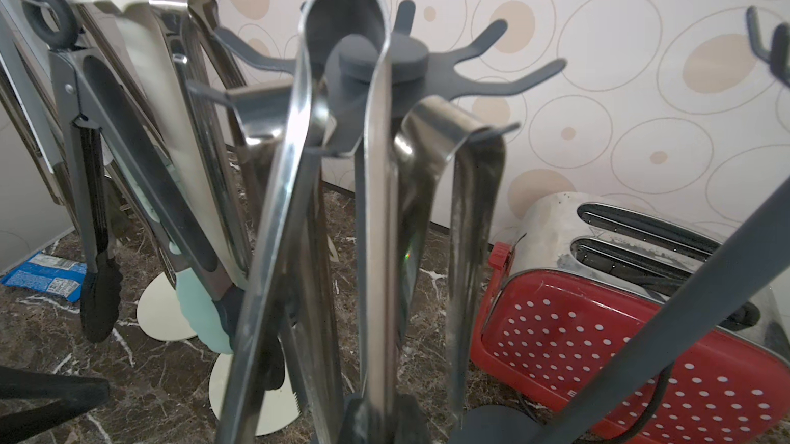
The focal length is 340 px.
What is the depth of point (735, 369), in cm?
27.9
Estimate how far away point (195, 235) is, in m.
0.204
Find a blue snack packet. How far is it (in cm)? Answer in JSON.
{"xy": [52, 275], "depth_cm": 52.5}
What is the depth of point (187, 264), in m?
0.230
